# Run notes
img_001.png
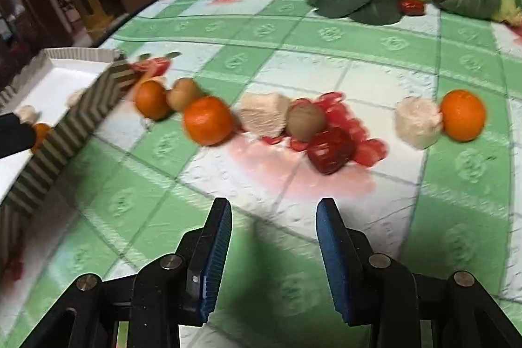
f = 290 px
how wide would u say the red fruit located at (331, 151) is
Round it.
roughly 1 in

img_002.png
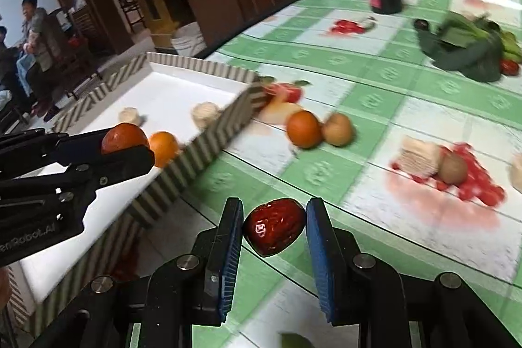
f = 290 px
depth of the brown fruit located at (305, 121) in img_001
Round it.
roughly 6 in

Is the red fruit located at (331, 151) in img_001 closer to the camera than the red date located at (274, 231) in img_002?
nope

